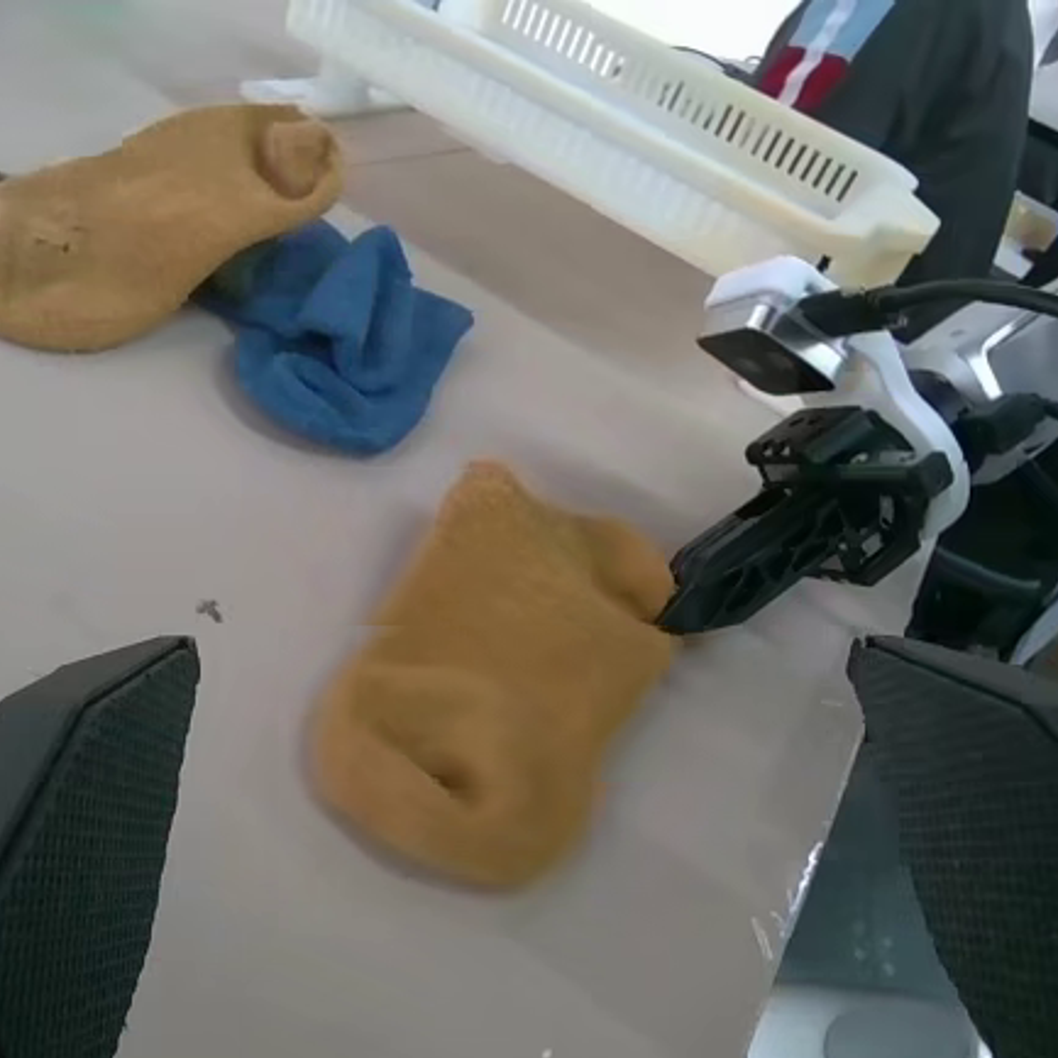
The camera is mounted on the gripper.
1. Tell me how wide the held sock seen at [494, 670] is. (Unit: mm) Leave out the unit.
81
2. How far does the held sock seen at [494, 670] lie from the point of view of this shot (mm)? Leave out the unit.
274
